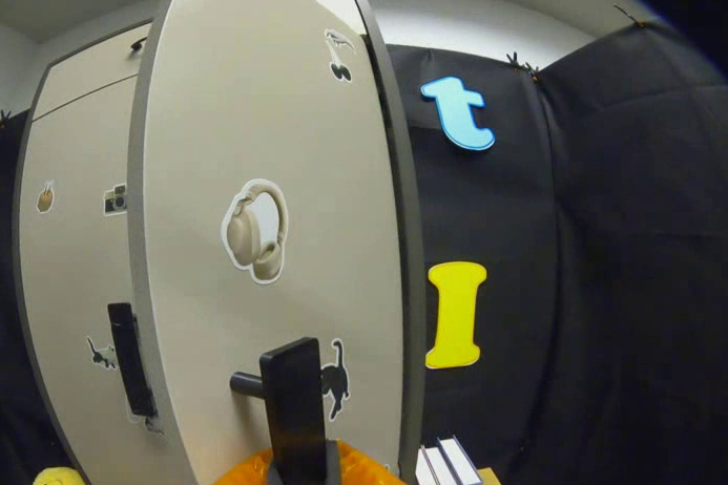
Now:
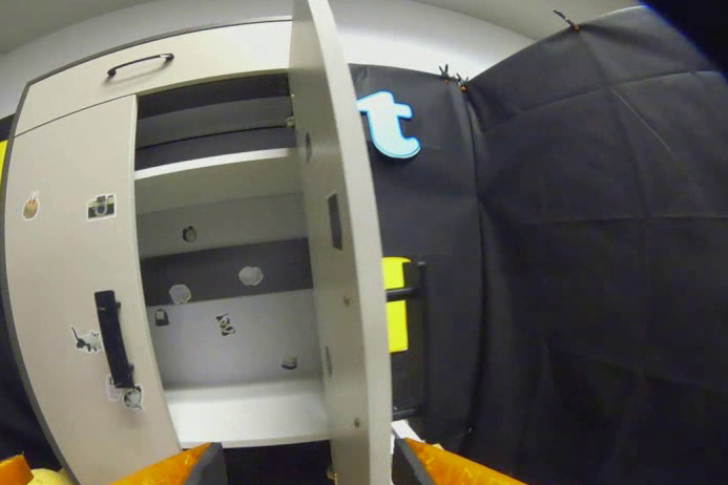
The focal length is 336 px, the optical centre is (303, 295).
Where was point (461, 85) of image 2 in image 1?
[533, 75]
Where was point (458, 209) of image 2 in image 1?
[535, 210]
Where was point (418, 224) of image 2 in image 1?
[491, 225]
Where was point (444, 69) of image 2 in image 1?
[513, 57]
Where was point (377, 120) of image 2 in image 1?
[447, 107]
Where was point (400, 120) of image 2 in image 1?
[472, 108]
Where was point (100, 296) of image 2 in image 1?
[113, 308]
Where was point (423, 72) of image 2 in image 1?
[492, 59]
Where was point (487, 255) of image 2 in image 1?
[563, 264]
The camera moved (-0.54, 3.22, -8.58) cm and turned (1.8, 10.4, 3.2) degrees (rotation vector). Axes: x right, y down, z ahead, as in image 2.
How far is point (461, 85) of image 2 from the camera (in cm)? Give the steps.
In image 1: (533, 75)
Lens distortion: too large to triangulate
Depth by eye ~ 89.2 cm
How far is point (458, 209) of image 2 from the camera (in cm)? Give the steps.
In image 1: (535, 210)
Lens distortion: too large to triangulate
Depth by eye ~ 91.1 cm
